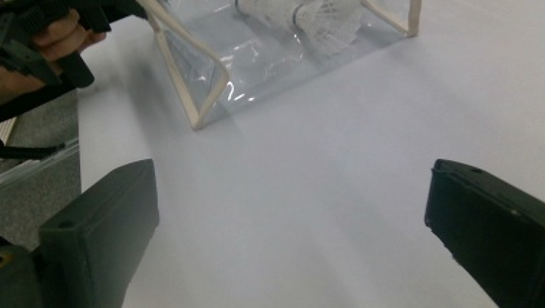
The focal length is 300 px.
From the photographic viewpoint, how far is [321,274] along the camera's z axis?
7.66 inches

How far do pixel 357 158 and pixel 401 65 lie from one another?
0.116m

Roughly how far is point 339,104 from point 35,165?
149.2 centimetres

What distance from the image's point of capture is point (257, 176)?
0.808 feet

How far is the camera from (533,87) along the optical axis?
248mm

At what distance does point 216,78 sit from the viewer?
32.7cm

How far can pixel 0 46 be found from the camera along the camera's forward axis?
8.21 inches

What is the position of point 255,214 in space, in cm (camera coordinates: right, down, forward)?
(-1.3, 4.6, 22.7)

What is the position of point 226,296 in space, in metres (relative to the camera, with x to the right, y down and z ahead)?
(-0.031, 0.094, 0.197)

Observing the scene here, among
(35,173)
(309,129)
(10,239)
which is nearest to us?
(309,129)

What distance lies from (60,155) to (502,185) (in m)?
1.555

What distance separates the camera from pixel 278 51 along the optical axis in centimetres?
33.5

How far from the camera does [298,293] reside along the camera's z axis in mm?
191

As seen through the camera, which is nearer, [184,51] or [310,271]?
[310,271]

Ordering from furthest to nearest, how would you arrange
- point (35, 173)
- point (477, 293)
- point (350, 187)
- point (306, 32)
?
point (35, 173)
point (306, 32)
point (350, 187)
point (477, 293)

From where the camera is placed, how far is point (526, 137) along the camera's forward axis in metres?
0.225

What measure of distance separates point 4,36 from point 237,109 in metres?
0.188

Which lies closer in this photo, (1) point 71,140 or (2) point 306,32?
(2) point 306,32

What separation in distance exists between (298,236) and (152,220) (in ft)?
0.460

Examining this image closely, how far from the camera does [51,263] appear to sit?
0.183ft

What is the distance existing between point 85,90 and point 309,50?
0.275 m

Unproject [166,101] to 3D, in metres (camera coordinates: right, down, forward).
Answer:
(-0.115, -0.057, 0.320)

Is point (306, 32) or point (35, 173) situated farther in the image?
point (35, 173)
